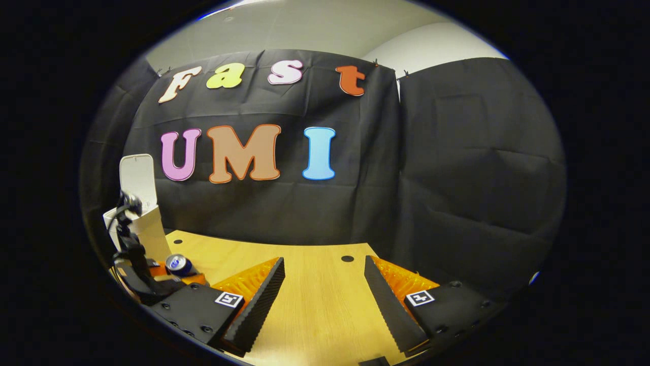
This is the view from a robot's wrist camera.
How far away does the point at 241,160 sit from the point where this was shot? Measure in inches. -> 28.4 in
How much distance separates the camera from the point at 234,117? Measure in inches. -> 26.6 in
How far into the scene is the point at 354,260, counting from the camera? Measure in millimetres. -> 646 mm
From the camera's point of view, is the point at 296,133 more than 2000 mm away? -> No
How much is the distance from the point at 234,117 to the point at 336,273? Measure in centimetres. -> 92.8 cm
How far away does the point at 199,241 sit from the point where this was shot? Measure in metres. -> 0.665 m
